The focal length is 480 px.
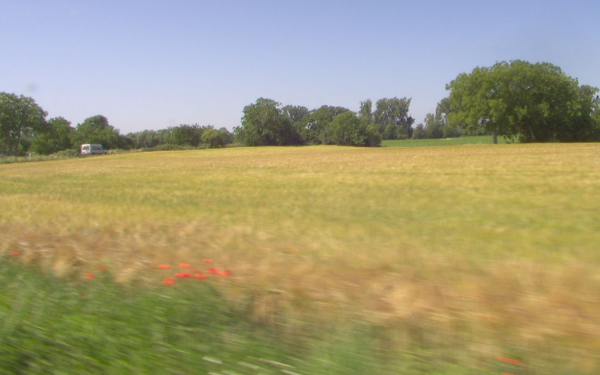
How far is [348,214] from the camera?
35.5 ft

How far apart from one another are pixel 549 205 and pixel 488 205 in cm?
140

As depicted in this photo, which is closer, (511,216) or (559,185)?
(511,216)

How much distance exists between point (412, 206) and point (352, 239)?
4.16 meters

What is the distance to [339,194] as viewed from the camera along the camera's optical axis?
13826 mm

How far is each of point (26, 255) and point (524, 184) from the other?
41.1 feet

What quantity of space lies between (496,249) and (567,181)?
9.76 m

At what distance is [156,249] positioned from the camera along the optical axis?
21.6 ft

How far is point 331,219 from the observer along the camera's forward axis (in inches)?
384

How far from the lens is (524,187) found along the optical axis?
43.4 ft

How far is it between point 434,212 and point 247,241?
4.73 metres

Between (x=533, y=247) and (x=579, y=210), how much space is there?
11.6 ft

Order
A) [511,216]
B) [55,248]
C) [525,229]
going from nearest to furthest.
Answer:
1. [55,248]
2. [525,229]
3. [511,216]

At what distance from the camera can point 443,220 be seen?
29.9 feet

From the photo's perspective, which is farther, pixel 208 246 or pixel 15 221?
pixel 15 221

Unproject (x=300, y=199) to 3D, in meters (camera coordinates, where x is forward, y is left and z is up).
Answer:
(13.32, -0.04, -0.31)

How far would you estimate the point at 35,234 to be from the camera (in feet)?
25.1

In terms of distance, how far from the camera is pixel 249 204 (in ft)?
42.1

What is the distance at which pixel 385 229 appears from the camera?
8.25m

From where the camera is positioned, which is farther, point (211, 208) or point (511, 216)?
point (211, 208)

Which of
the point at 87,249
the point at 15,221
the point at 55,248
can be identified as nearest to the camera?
the point at 87,249

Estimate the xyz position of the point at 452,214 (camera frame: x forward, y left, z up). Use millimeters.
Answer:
(9997, -3211, -536)

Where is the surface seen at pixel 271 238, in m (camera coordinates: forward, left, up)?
(7.62, 0.43, -0.75)
